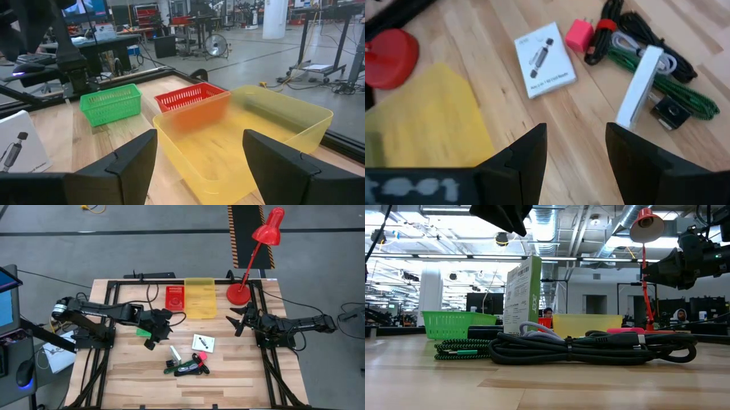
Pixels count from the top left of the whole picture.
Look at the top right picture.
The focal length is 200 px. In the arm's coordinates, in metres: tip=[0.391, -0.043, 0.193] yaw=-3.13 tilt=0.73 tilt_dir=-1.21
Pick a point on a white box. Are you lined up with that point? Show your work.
White box: pixel (638, 86)
Spot straight below the gripper: (608, 152)
Error right in the image ≈ 0.043 m
Error up in the image ≈ 0.055 m
Image right, in the arm's axes = (cos(yaw), sin(yaw)) = (cos(-3.13), sin(-3.13)) = (-1.000, -0.012)
Image up, in the arm's axes = (-sin(yaw), cos(yaw)) = (0.012, -1.000)
Move = error right * image right + error up * image up = 0.043 * (-1.000, -0.012) + 0.055 * (0.012, -1.000) = (-0.042, -0.056) m
Goal = tip + move = (0.391, -0.043) + (-0.042, -0.056) = (0.349, -0.099) m
Length of the move = sqrt((-0.042)^2 + (-0.056)^2) = 0.070 m
Lined up (within 0.02 m)? 0.070 >= 0.02, so no
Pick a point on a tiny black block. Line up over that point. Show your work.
Tiny black block: pixel (671, 110)
Spot straight below the gripper: (608, 152)
Error right in the image ≈ 0.087 m
Error up in the image ≈ 0.048 m
Image right, in the arm's axes = (cos(yaw), sin(yaw)) = (cos(-3.13), sin(-3.13)) = (-1.000, -0.012)
Image up, in the arm's axes = (-sin(yaw), cos(yaw)) = (0.012, -1.000)
Move = error right * image right + error up * image up = 0.087 * (-1.000, -0.012) + 0.048 * (0.012, -1.000) = (-0.086, -0.049) m
Goal = tip + move = (0.391, -0.043) + (-0.086, -0.049) = (0.305, -0.092) m
Length of the move = sqrt((-0.086)^2 + (-0.049)^2) = 0.099 m
Lined up before the move (within 0.02 m)? 0.099 >= 0.02, so no
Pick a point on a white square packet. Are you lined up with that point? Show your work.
White square packet: pixel (546, 59)
Spot straight below the gripper: (608, 152)
Error right in the image ≈ -0.090 m
Error up in the image ≈ 0.155 m
Image right, in the arm's axes = (cos(yaw), sin(yaw)) = (cos(-3.13), sin(-3.13)) = (-1.000, -0.012)
Image up, in the arm's axes = (-sin(yaw), cos(yaw)) = (0.012, -1.000)
Move = error right * image right + error up * image up = -0.090 * (-1.000, -0.012) + 0.155 * (0.012, -1.000) = (0.092, -0.154) m
Goal = tip + move = (0.391, -0.043) + (0.092, -0.154) = (0.483, -0.197) m
Length of the move = sqrt(0.092^2 + (-0.154)^2) = 0.179 m
Lined up (within 0.02 m)? 0.179 >= 0.02, so no
